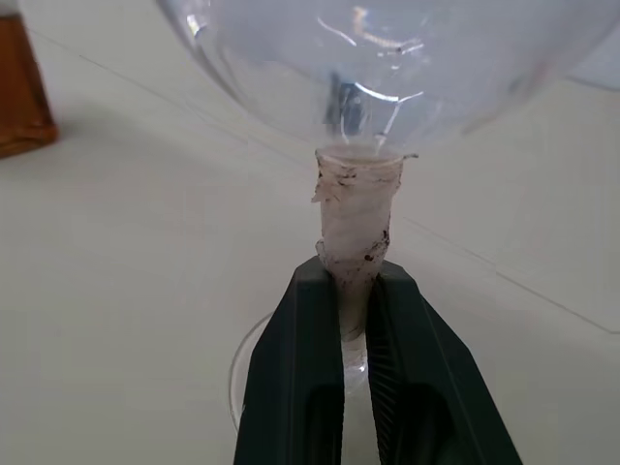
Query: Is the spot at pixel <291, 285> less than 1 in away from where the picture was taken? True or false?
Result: False.
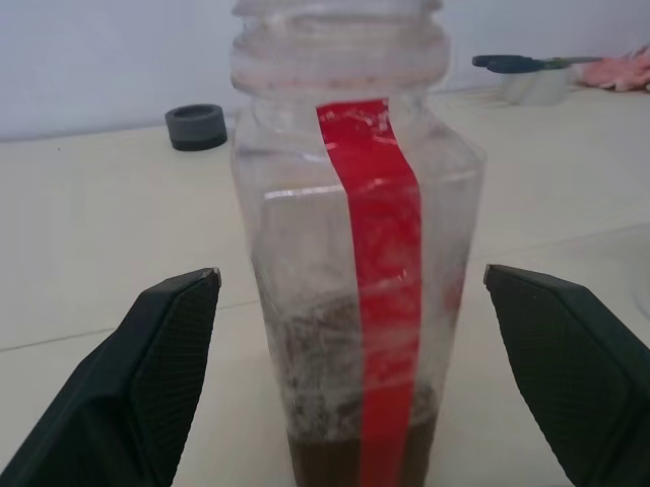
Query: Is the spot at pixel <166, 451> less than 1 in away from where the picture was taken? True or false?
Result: False.
